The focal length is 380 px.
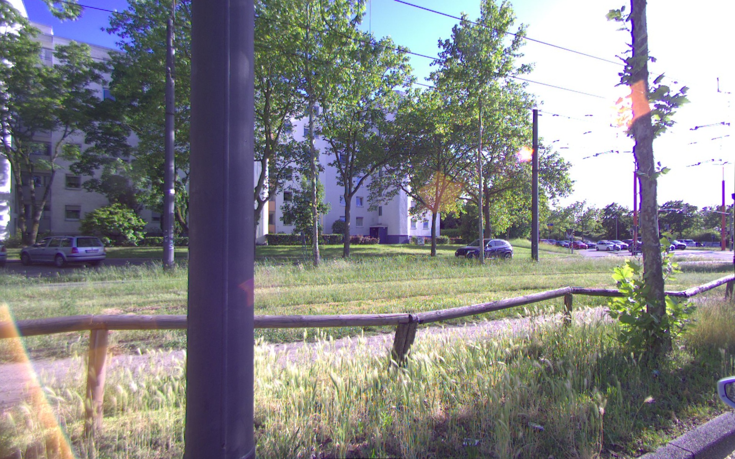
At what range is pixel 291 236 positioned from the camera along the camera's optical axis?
1646 inches

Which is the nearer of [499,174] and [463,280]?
[463,280]

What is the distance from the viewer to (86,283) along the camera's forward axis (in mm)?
9103

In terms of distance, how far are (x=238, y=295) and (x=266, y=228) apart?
38680 mm

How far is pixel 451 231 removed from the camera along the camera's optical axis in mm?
67659

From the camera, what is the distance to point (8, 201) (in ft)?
98.5

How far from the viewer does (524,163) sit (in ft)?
95.2

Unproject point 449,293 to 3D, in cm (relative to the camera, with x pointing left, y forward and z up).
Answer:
(-184, 875, -138)

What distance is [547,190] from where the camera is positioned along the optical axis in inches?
1420

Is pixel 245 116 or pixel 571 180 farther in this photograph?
pixel 571 180

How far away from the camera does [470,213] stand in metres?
49.0

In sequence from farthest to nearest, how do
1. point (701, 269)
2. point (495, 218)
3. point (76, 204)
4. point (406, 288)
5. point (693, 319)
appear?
point (495, 218)
point (76, 204)
point (701, 269)
point (406, 288)
point (693, 319)

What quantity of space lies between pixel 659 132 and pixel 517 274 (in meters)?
7.77

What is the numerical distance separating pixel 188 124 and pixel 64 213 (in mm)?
42774

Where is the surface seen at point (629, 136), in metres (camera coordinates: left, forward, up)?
(-3.07, 4.46, 1.09)

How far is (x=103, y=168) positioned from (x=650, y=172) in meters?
34.7

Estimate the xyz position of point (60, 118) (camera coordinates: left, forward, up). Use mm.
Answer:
(23318, 28354, 8228)

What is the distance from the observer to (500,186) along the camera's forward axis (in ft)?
115

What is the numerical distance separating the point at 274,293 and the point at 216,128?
21.8 ft

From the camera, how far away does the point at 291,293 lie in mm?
8324

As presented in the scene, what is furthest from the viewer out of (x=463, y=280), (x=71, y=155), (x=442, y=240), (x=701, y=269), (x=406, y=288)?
(x=442, y=240)

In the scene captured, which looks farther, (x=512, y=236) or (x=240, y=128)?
(x=512, y=236)

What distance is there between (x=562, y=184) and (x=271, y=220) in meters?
31.9
